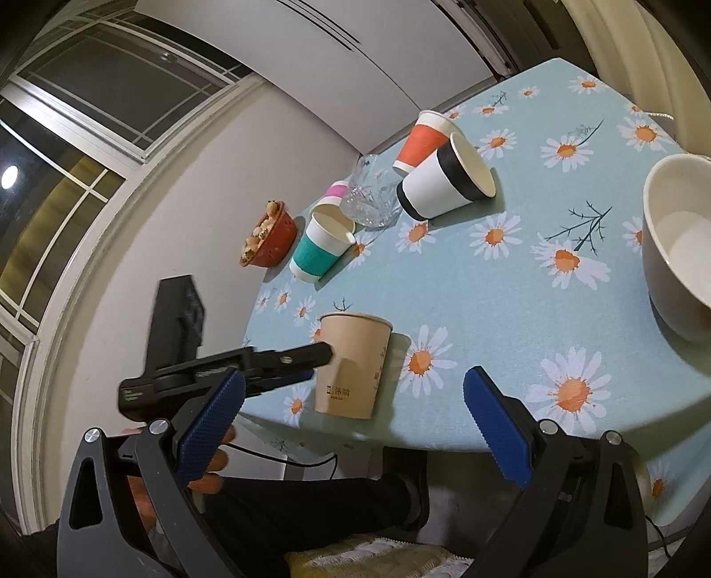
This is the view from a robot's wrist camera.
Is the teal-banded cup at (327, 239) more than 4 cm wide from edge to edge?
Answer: yep
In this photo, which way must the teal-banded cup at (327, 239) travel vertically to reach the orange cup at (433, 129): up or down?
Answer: up
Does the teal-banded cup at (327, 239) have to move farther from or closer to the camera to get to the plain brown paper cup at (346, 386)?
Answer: closer
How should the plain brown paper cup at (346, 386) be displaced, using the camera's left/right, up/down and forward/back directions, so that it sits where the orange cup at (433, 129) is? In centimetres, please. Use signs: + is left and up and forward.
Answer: -10.4, 27.7, 6.2
